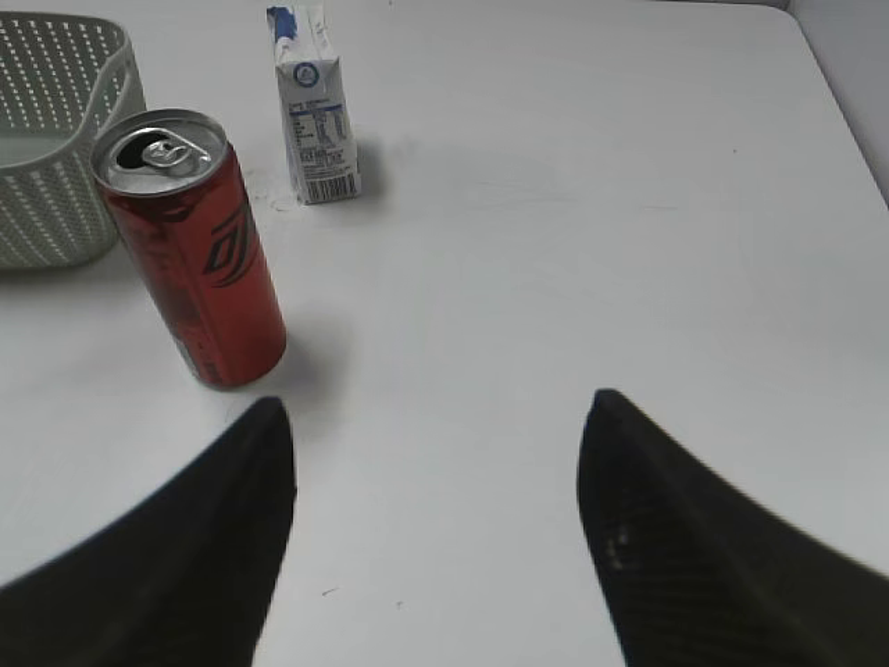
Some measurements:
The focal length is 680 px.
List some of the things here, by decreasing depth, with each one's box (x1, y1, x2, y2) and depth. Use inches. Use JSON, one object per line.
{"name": "gray plastic basket", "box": [0, 13, 146, 270], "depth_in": 18.1}
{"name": "white drink carton", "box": [267, 6, 361, 204], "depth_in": 16.5}
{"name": "red soda can", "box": [90, 110, 286, 388], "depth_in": 10.3}

